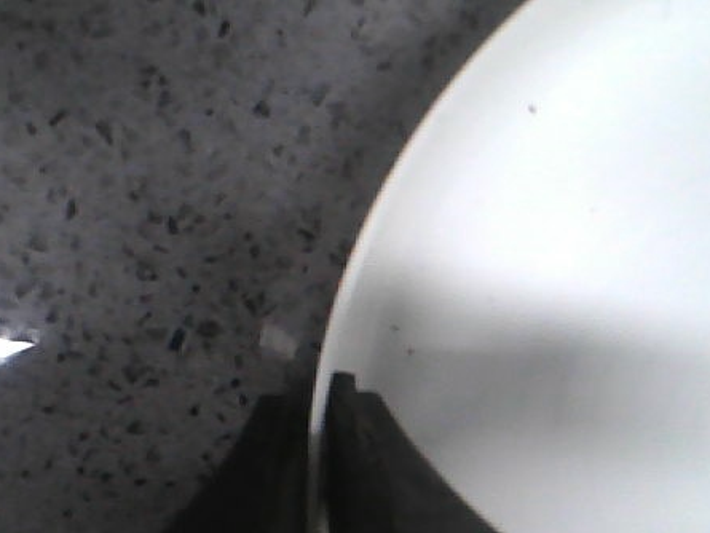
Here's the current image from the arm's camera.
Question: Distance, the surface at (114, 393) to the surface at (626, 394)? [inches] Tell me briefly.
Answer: Straight line: 3.5 in.

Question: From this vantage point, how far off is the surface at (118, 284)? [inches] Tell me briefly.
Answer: 4.6 in.

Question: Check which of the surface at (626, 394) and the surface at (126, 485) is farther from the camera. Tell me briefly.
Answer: Farther: the surface at (626, 394)

